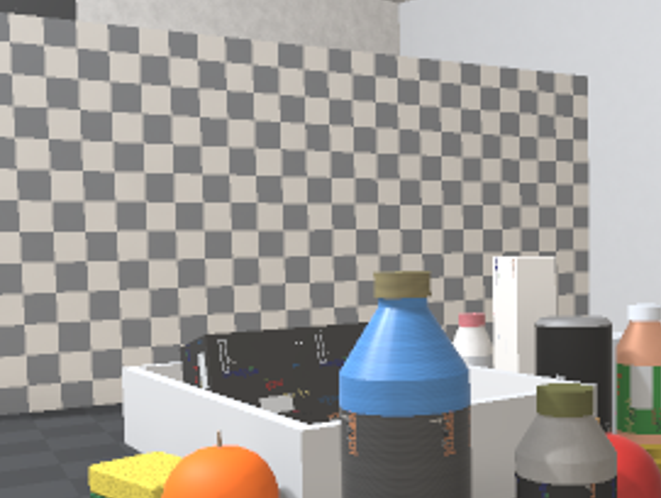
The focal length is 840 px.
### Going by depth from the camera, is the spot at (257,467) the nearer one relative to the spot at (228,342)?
yep

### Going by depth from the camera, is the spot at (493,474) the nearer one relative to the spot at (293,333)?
yep

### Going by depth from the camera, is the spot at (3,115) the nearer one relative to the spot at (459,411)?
nope

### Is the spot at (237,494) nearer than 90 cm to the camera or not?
yep

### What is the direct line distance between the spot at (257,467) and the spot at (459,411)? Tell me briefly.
Somewhere around 15.0 cm.

